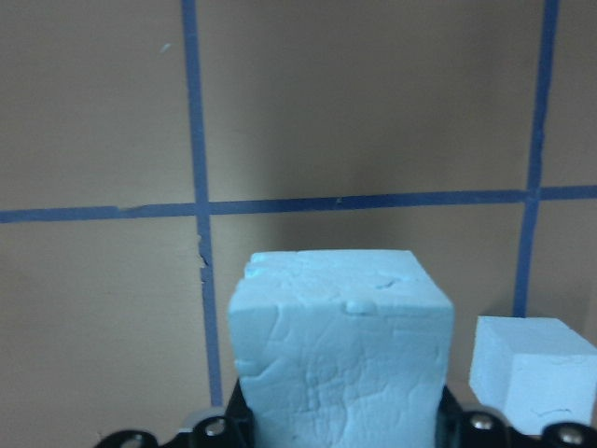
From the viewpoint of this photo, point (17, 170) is 0.34 m away.
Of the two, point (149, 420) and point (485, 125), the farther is point (149, 420).
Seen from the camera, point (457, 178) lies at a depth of 0.33 m.
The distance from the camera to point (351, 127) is 0.32 m.
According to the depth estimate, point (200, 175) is 0.33 m from the camera.
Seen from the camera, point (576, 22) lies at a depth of 0.30 m.
